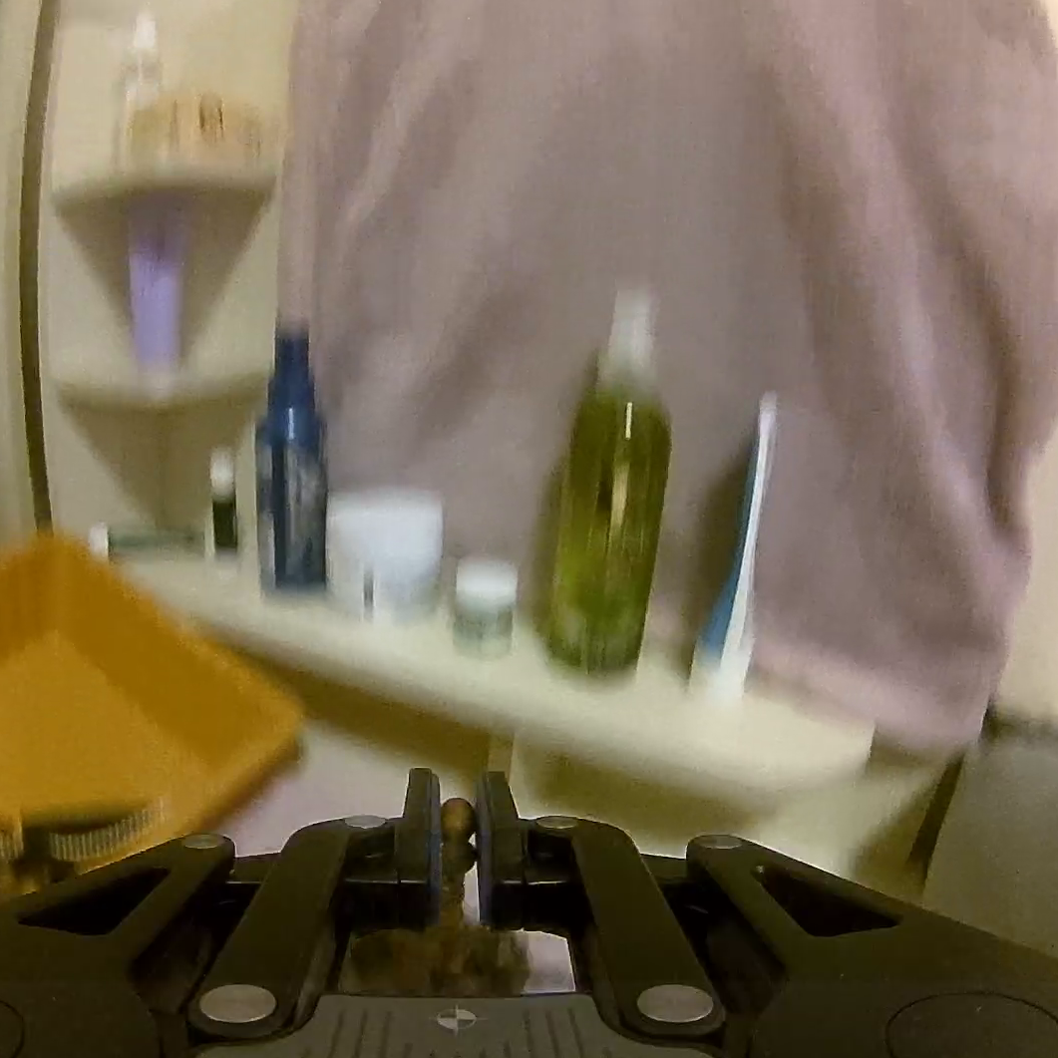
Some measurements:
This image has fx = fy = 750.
A person stands opposite the camera, facing it. Is 'reach right from the green bottle near <614, 476>' the right advice for getting the blue bottle near <293, 480>? Return JSON. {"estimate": "yes"}
From the viewpoint of someone looking out from the camera, is the orange plastic tray near <33, 683> on their right or left? Return JSON. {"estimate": "left"}
True or false: from the camera, it is false that the green bottle near <614, 476> is left of the blue bottle near <293, 480>? Return JSON. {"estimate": "true"}
